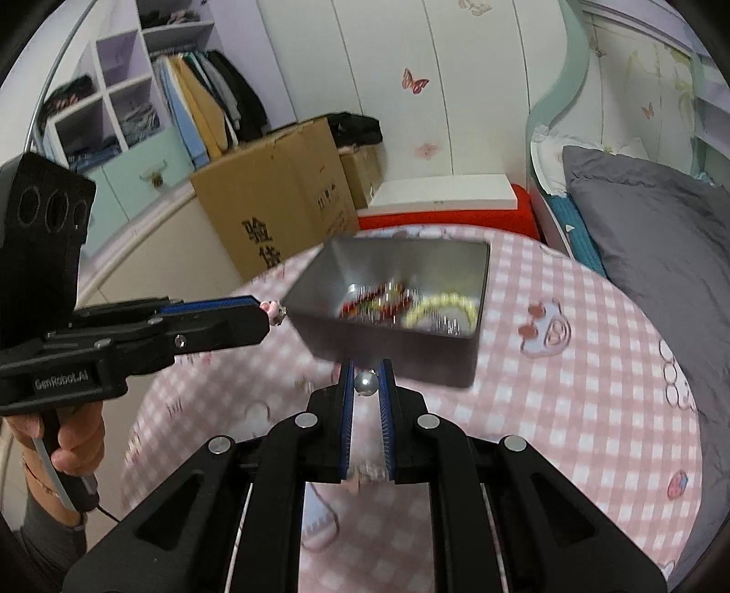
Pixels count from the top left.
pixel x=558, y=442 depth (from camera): 5.3 inches
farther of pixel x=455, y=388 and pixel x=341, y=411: pixel x=455, y=388
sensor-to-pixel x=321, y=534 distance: 5.2 inches
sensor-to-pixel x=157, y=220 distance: 29.4 inches
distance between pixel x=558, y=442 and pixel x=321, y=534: 6.5 inches
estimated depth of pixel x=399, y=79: 38.3 inches
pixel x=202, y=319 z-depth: 3.9 inches
